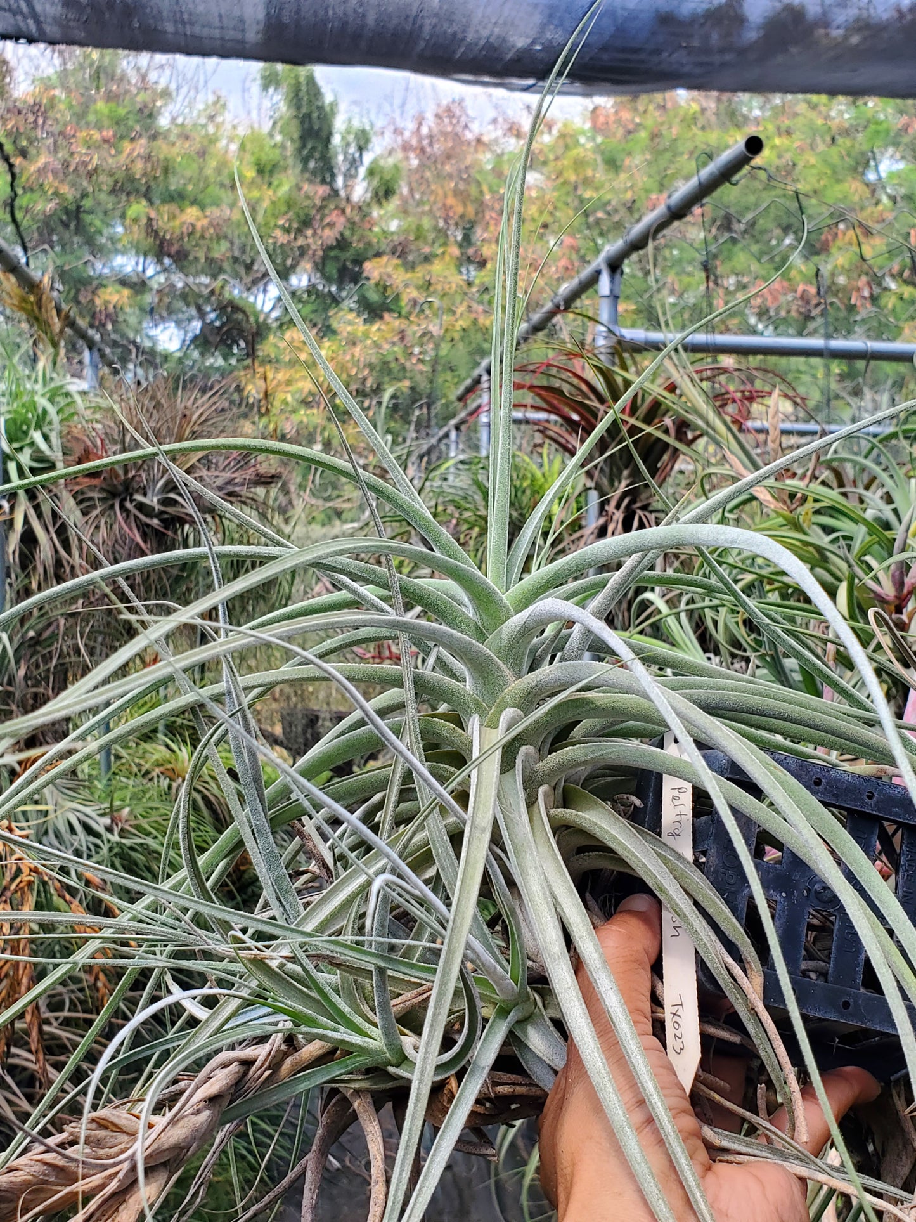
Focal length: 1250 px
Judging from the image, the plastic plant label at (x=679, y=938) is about 145 mm long.
